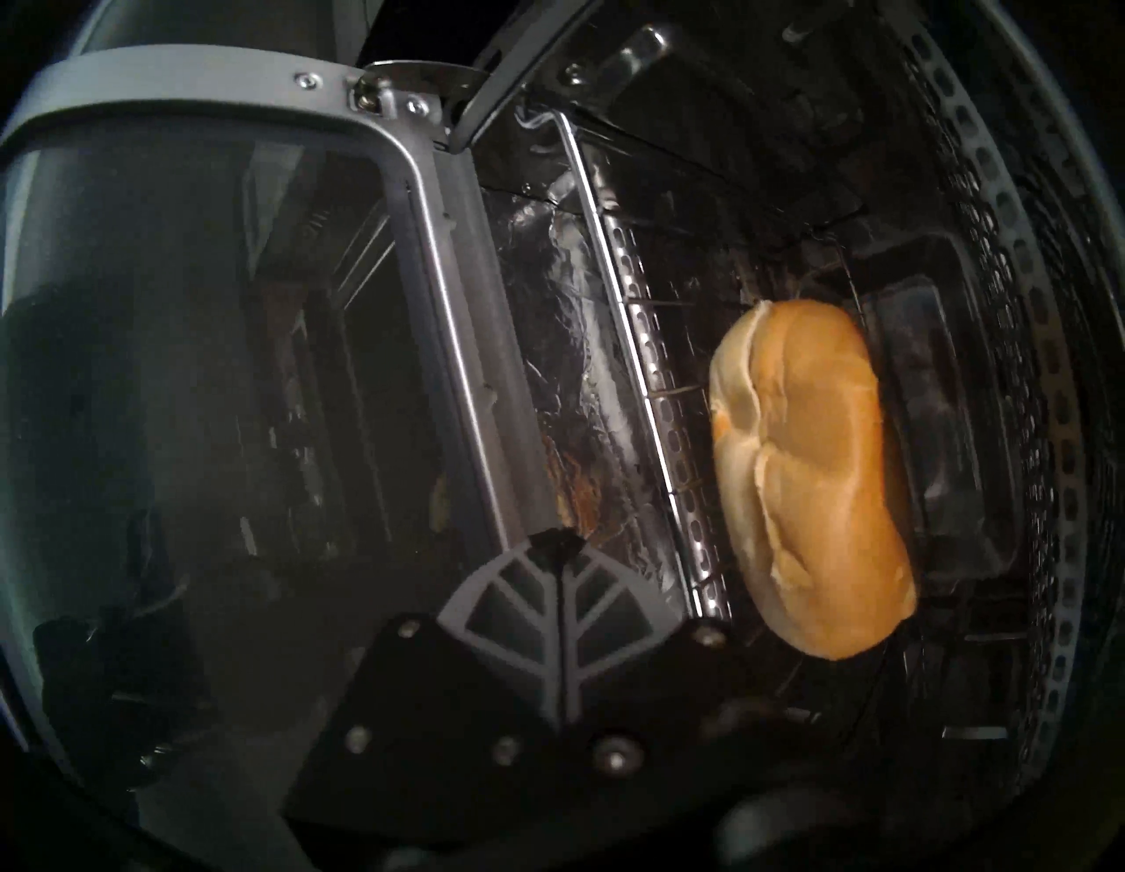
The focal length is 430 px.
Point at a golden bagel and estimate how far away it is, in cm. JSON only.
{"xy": [808, 481], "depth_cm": 8.9}
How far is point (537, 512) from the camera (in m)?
0.139
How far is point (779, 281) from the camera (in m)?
0.315
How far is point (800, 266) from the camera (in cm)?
31.9
